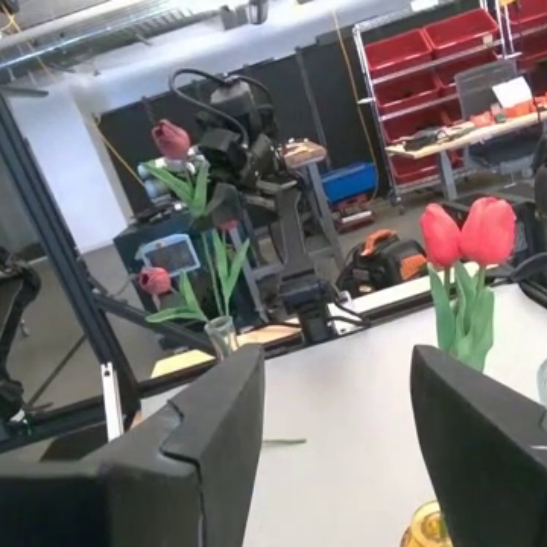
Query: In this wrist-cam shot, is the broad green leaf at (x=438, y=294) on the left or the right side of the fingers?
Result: right
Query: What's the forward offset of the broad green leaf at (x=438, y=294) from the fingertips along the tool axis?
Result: ~23.9 centimeters
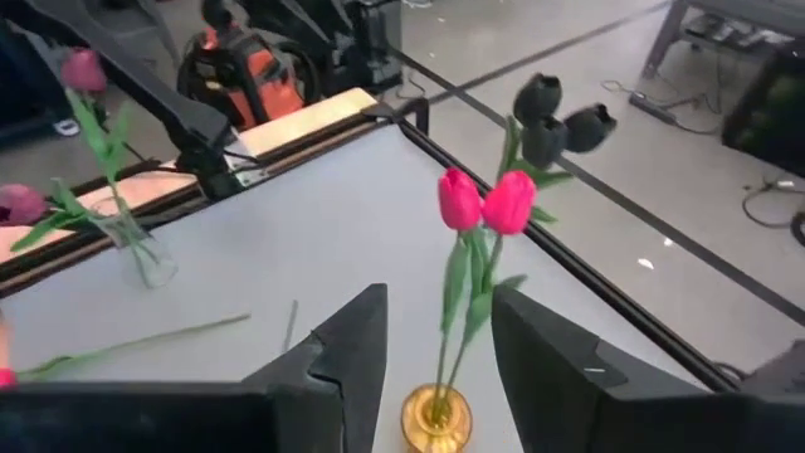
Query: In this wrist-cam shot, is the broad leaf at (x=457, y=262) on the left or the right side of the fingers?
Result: right
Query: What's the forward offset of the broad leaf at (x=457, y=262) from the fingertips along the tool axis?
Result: ~19.3 centimeters
